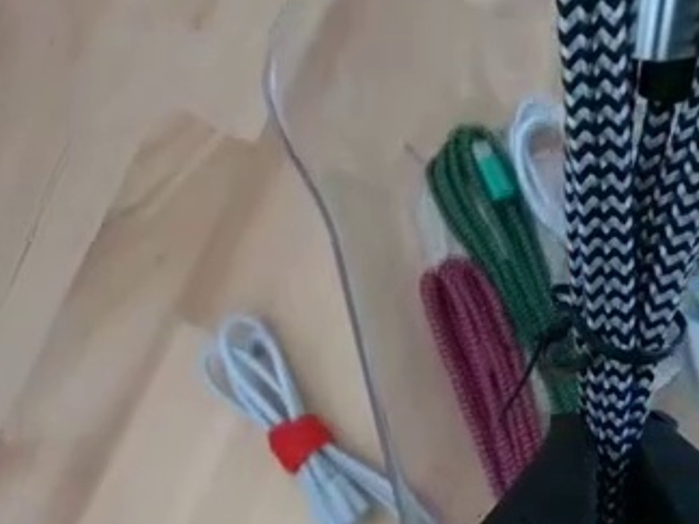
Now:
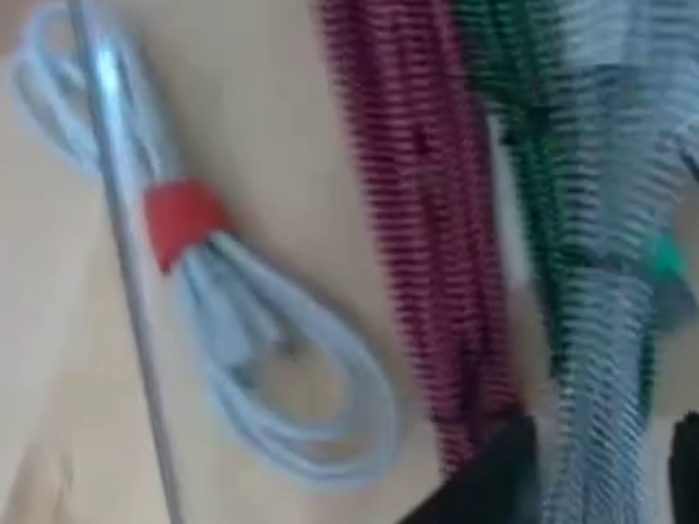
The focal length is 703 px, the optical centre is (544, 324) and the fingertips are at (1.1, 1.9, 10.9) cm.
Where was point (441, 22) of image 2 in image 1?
[497, 315]
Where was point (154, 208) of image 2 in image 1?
[288, 430]
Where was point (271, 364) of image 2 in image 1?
[361, 523]
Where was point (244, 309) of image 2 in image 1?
[345, 490]
